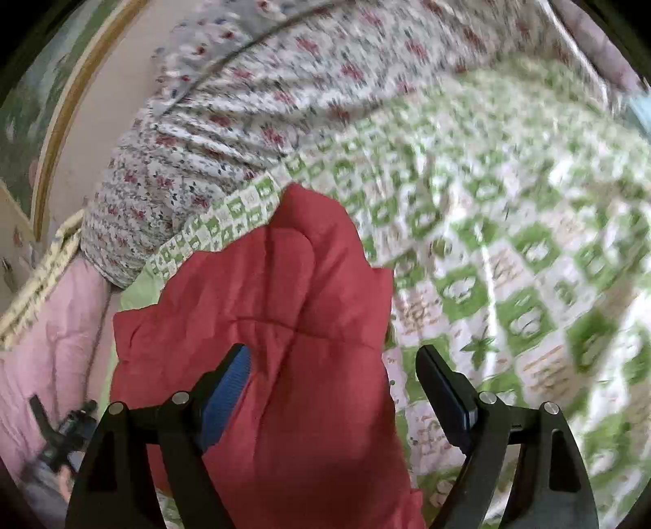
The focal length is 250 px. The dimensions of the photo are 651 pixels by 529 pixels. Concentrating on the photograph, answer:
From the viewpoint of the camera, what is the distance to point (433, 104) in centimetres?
34.0

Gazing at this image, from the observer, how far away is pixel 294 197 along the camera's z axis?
22.5cm

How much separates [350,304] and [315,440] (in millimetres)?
77

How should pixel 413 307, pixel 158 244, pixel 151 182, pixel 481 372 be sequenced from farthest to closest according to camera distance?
pixel 158 244 → pixel 151 182 → pixel 413 307 → pixel 481 372

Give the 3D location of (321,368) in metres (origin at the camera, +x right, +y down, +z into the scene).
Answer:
(-0.005, 0.047, 0.126)

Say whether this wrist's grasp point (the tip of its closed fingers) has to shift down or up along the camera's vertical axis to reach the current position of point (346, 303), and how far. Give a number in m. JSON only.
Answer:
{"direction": "up", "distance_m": 0.022}

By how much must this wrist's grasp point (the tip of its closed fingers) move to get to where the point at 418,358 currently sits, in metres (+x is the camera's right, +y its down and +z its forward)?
(0.039, 0.000, -0.024)

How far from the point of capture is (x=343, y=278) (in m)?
0.16

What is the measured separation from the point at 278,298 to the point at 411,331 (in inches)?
4.07

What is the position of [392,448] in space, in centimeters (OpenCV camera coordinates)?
(3.0, 8.3, 9.8)

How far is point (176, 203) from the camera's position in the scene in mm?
500

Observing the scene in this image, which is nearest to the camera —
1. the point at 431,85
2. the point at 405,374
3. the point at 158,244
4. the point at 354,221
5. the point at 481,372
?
the point at 481,372

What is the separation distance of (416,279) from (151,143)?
1.945 ft

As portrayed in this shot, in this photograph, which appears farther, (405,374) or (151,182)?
(151,182)

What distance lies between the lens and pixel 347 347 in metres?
0.12

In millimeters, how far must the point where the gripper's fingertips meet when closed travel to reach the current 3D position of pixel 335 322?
14

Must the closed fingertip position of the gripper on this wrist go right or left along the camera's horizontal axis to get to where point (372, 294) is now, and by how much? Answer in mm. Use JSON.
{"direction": "right", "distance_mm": 25}

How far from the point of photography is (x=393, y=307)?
209 millimetres

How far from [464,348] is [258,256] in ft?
0.59

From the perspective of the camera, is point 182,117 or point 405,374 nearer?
point 405,374

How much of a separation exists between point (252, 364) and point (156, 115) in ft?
1.86

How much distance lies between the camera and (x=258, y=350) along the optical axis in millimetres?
155

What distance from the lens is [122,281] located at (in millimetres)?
687

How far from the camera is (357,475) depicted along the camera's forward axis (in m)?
0.09

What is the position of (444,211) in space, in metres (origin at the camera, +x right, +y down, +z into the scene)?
(0.114, -0.067, 0.225)

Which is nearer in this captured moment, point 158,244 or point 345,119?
point 345,119

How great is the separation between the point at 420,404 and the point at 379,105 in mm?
493
